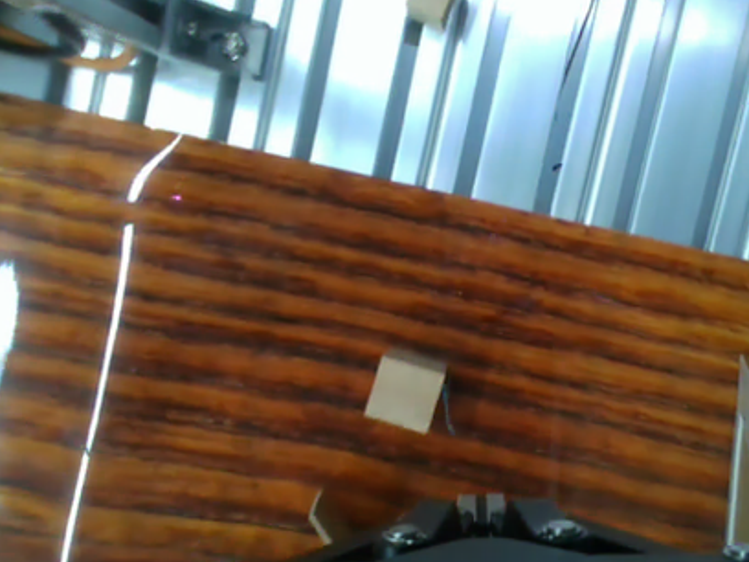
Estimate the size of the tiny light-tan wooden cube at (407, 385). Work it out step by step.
Real span ≈ 3.4 cm
Edge pixels: (395, 425), (417, 355)
Apparent span = √((417 - 395)² + (425 - 355)²) = 73 px
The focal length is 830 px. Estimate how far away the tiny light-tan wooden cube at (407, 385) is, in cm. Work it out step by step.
Depth = focal length · real span / apparent span = 830 · 3.4 / 73 = 38.7 cm
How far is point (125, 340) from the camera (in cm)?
40.6
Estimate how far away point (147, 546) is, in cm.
41.4
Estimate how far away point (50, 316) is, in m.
0.405
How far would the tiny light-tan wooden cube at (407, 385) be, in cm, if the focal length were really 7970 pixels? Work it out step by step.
Depth = focal length · real span / apparent span = 7970 · 3.4 / 73 = 371.2 cm
